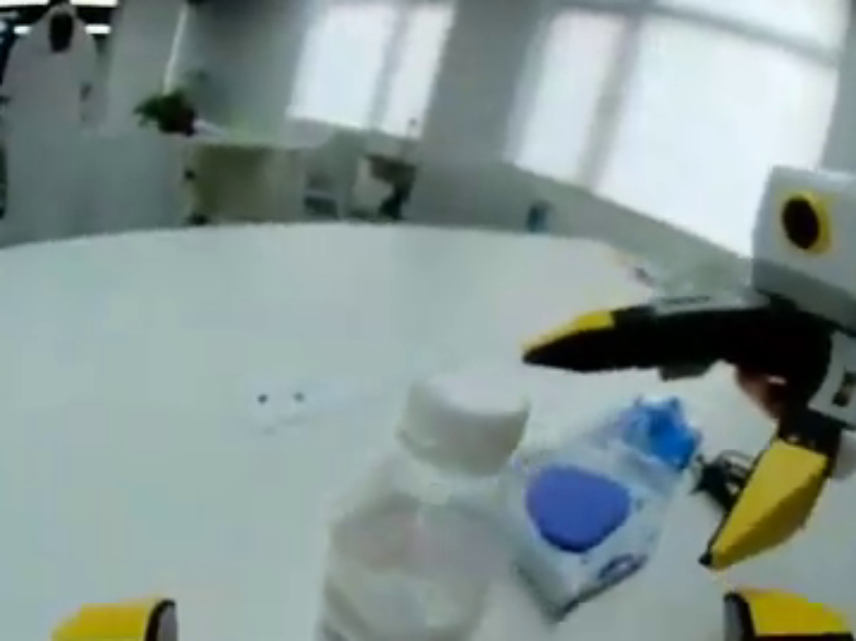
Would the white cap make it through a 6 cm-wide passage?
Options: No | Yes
Yes
